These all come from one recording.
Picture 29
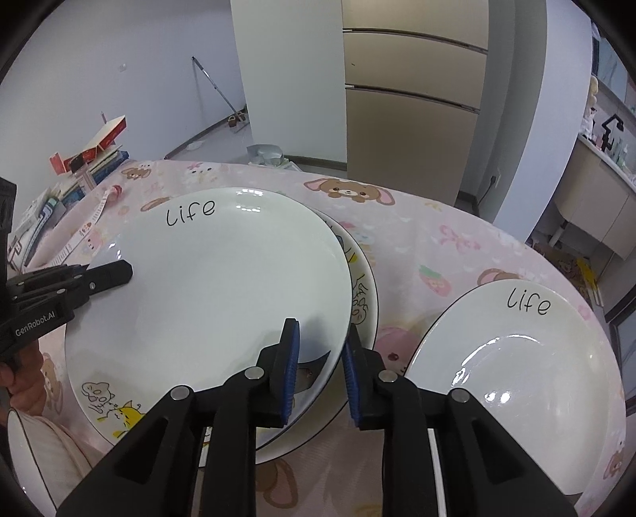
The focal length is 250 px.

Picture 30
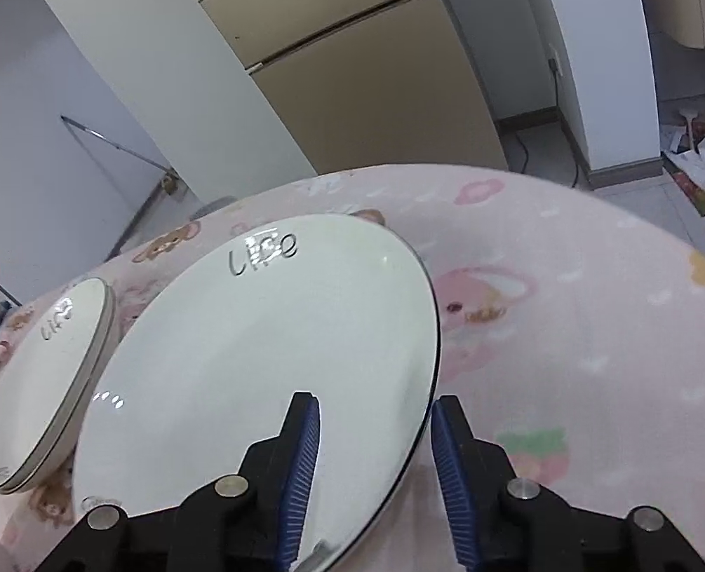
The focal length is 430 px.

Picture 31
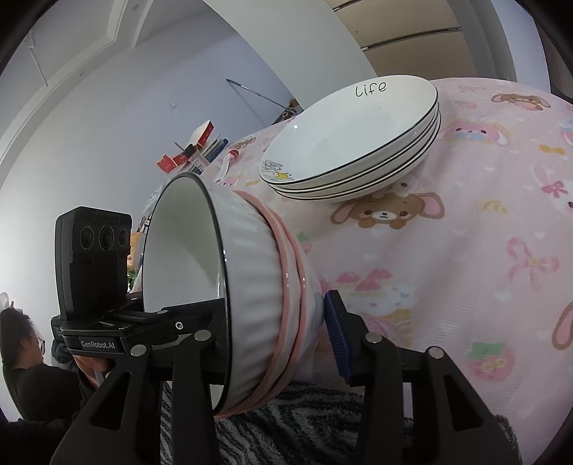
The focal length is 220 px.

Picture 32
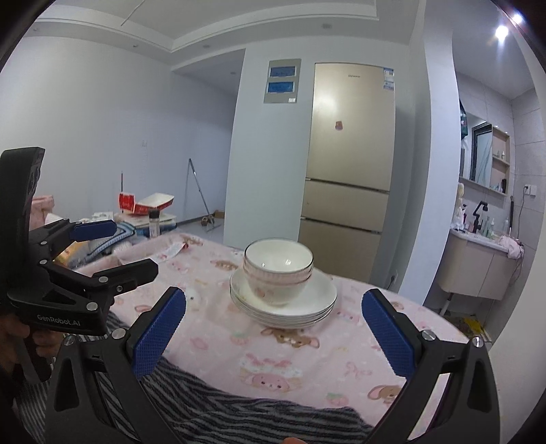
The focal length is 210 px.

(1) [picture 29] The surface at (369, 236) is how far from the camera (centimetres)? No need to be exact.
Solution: 21 centimetres
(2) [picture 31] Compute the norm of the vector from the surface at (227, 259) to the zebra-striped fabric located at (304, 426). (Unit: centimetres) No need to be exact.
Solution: 9 centimetres
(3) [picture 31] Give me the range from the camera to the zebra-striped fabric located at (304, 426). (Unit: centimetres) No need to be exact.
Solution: 8 centimetres
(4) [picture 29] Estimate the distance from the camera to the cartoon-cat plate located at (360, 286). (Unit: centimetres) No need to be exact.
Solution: 15 centimetres
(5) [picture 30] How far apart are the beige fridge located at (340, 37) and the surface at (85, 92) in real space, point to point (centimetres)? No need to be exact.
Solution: 287 centimetres
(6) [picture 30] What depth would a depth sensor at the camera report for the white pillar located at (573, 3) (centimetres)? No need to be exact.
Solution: 77 centimetres
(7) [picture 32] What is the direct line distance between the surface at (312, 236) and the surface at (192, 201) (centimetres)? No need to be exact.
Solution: 259 centimetres
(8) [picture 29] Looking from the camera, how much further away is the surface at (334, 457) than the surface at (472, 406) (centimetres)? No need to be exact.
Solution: 5 centimetres
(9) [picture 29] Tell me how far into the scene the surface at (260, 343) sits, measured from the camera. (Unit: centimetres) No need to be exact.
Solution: 14 centimetres
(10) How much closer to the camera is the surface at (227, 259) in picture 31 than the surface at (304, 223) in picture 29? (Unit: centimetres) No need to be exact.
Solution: 10 centimetres
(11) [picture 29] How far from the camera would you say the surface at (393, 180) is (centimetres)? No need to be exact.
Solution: 101 centimetres
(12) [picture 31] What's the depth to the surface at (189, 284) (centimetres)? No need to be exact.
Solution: 15 centimetres
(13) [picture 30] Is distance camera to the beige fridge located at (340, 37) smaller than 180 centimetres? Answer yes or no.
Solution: Yes
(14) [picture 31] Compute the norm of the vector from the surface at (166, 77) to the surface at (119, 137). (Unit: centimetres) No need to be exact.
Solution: 96 centimetres
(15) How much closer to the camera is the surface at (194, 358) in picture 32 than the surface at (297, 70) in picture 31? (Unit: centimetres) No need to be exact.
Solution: 118 centimetres
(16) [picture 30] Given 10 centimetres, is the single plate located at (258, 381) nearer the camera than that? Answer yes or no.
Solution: No
